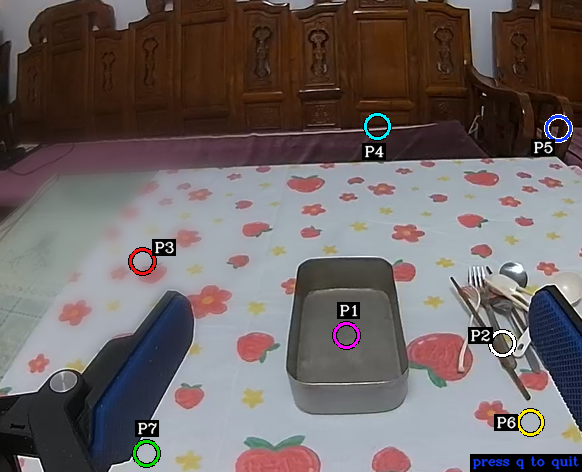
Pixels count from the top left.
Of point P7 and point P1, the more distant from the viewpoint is point P1.
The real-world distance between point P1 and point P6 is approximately 9.5 inches.
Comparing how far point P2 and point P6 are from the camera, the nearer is point P6.
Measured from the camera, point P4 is 59.2 inches away.
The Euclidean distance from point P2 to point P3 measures 22.0 inches.
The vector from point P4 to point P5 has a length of 28.0 inches.
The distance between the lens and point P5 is 36.7 inches.
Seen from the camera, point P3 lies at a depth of 26.6 inches.
